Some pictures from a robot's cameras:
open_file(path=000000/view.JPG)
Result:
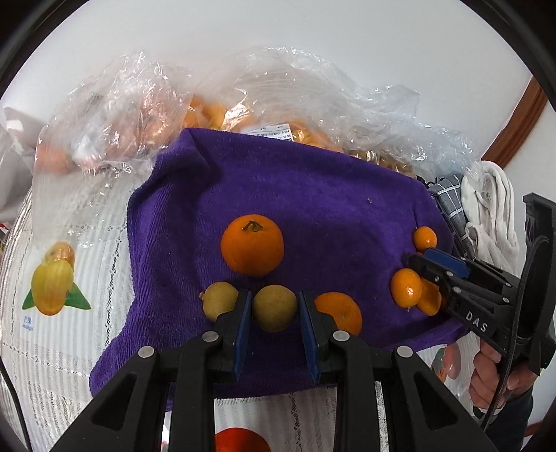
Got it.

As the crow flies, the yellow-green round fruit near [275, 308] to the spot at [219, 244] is 7.2 centimetres.
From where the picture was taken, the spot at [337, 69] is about 19.3 centimetres away.
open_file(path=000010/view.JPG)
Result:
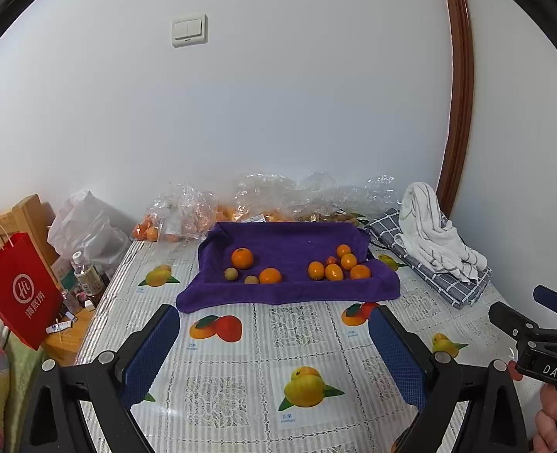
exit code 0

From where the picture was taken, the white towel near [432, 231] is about 44.2 centimetres away.
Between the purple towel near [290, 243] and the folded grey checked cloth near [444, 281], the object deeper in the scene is the purple towel.
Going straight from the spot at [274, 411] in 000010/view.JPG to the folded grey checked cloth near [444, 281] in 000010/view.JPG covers 40.1 centimetres.
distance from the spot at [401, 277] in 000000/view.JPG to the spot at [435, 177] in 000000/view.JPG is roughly 30.7 centimetres
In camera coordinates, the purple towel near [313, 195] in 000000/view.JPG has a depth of 21.6 centimetres.
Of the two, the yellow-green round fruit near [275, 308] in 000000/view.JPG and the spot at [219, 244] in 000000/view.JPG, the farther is the spot at [219, 244] in 000000/view.JPG.
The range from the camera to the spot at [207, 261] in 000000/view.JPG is 14.7 centimetres.
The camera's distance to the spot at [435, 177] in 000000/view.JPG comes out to 32.5 centimetres.
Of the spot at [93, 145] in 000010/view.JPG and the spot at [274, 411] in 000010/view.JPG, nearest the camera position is the spot at [274, 411] in 000010/view.JPG.
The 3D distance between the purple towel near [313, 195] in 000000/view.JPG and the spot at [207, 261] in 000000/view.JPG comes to 12.8 centimetres.
